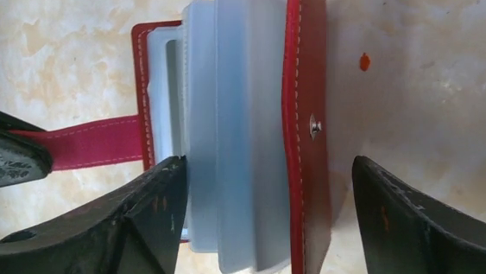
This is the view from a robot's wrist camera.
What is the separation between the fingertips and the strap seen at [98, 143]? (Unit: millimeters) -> about 76 mm
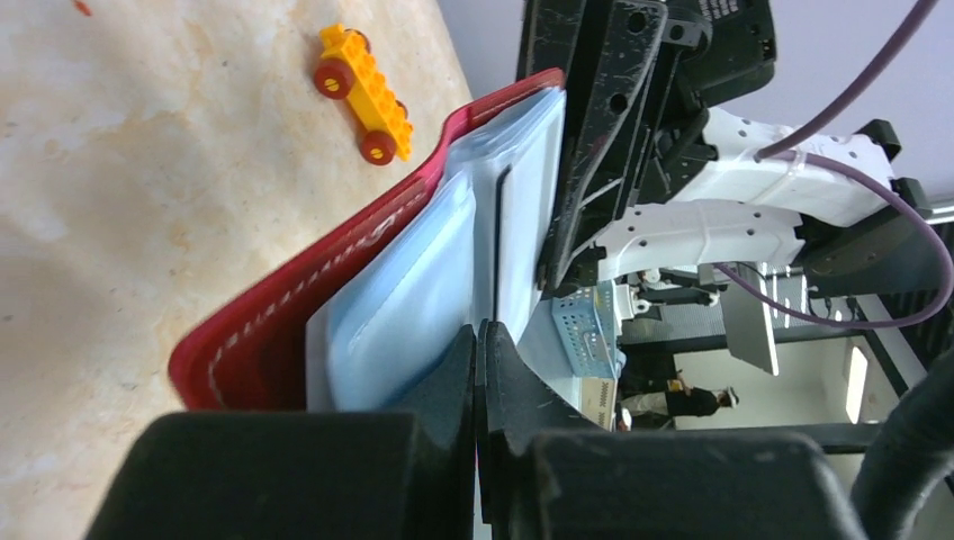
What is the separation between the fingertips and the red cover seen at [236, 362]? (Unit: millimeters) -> about 81 mm
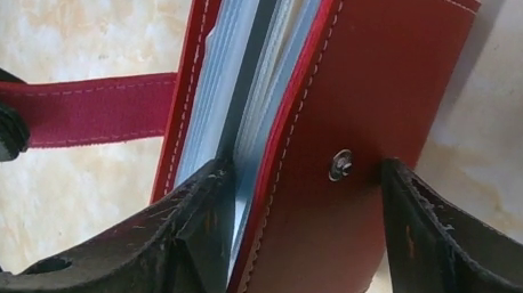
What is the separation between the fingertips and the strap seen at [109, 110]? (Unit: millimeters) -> about 58 mm
